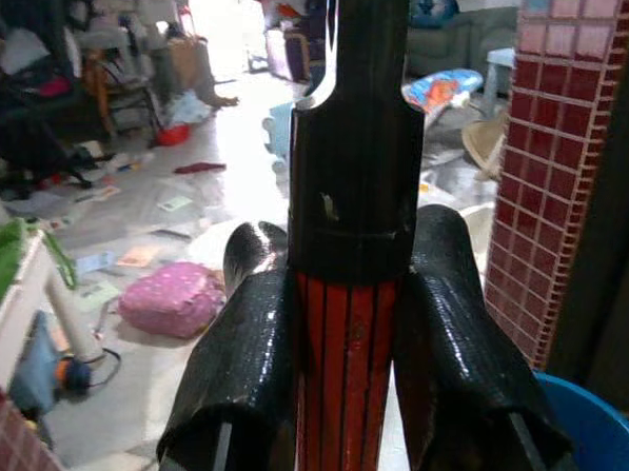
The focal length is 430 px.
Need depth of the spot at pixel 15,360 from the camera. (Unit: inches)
30.2 in
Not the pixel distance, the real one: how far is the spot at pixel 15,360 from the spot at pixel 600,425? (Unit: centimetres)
99.2 cm
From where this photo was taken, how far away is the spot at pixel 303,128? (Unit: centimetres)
6.8 cm
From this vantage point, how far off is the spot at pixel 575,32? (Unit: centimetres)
57.4 cm
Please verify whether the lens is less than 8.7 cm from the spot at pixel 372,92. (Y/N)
Y
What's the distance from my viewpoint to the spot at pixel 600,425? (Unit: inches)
26.1 in
